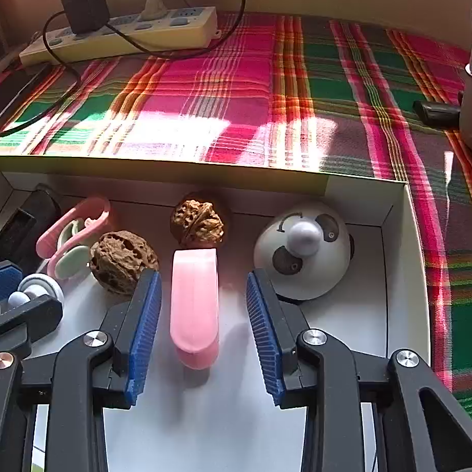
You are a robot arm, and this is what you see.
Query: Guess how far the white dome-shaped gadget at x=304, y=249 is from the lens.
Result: 122 millimeters
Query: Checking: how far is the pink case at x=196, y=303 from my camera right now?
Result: 113 millimeters
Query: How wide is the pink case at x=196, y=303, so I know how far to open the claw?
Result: 18 millimeters
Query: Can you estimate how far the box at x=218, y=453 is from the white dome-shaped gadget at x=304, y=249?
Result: 91 millimeters
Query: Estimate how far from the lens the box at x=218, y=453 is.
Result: 94 millimeters
